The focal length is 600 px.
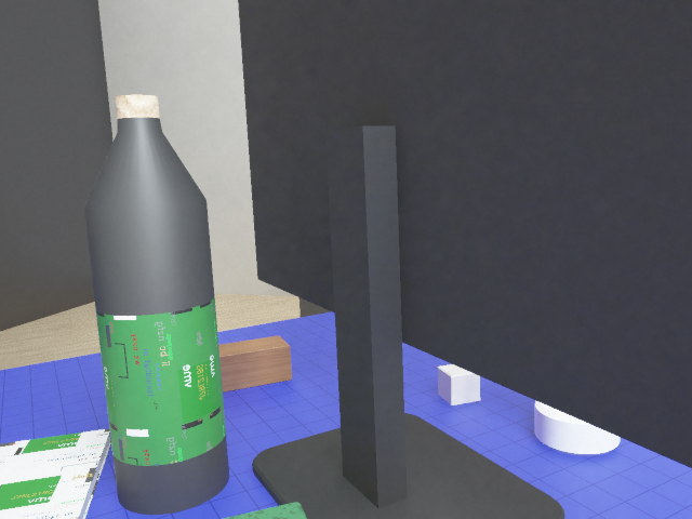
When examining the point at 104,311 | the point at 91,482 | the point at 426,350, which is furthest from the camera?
the point at 91,482

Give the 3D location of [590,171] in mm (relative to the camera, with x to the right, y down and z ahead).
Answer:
(110, -40, 267)

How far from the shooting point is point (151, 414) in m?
0.449

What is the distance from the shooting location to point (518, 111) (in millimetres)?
303

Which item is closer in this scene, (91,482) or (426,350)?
(426,350)

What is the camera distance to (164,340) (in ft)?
1.452

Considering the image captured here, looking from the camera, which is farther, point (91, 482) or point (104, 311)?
point (91, 482)

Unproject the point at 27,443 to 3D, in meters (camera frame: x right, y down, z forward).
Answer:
(-0.293, 0.170, 0.568)

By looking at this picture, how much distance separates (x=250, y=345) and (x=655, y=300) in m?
0.550

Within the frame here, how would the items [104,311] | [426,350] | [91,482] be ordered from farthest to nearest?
[91,482]
[104,311]
[426,350]

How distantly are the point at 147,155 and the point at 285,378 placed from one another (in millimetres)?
368

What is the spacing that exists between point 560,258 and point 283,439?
371mm

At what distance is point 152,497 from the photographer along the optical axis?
0.460 meters

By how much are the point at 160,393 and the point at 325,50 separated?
0.292 metres

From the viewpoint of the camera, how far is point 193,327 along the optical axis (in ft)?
1.490

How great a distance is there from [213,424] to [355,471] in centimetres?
11.7

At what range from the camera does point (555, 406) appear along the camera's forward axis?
0.303m

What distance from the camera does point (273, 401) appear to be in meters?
0.668

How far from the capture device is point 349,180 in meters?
0.414

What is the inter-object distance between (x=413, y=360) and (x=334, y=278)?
1.172 feet

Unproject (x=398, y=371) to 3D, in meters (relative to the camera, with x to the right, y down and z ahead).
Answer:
(0.037, 0.080, 0.427)

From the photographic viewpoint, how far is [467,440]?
0.550 metres
